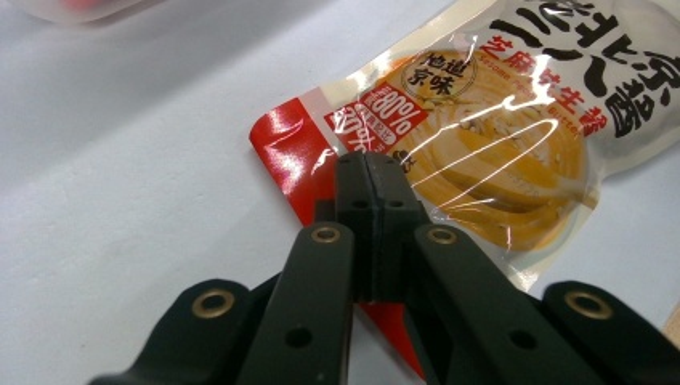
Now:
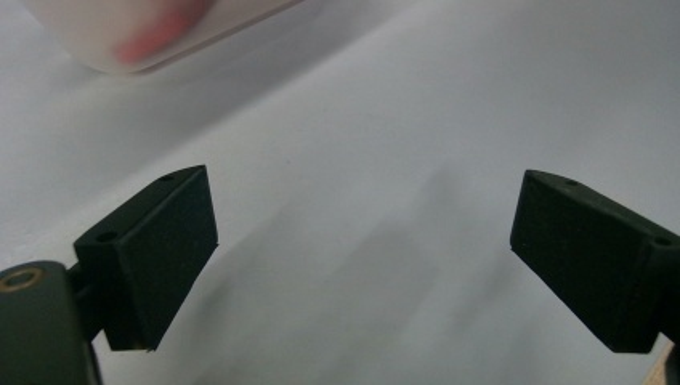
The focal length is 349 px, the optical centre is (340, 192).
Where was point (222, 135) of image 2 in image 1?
[192, 97]
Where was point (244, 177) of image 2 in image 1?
[219, 144]
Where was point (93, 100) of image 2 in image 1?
[37, 56]
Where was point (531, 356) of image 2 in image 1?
hidden
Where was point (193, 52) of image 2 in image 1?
[156, 1]
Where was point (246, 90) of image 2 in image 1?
[219, 46]
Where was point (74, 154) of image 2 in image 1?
[17, 120]
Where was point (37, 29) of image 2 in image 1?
out of view
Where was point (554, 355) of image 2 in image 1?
hidden
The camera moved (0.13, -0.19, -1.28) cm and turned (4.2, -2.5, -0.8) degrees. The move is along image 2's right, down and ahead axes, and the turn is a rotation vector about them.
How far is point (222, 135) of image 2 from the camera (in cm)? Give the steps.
Match in image 1: (192, 97)
Lens distortion: small
With the camera's turn undone = (192, 97) rotated by (-4.2, 2.5, 0.8) degrees = (213, 123)
Parallax in y = 123 - 135 = -12 px
Pixels from centre = 123 - 192 = -69 px
Depth = (focal length * move down - pixels from centre * move ahead) / parallax = (349 * (-0.19) - (-69) * (-1.28)) / (-12) = (-66.31 - 88.32) / (-12) = -154.63 / (-12) = 12.9 cm
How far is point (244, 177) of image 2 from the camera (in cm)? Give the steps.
Match in image 1: (219, 144)
Lens distortion: small
With the camera's turn undone = (219, 144) rotated by (-4.2, 2.5, 0.8) degrees = (237, 169)
Parallax in y = 169 - 177 = -8 px, too small to triangulate
Depth ~ 13.1 cm
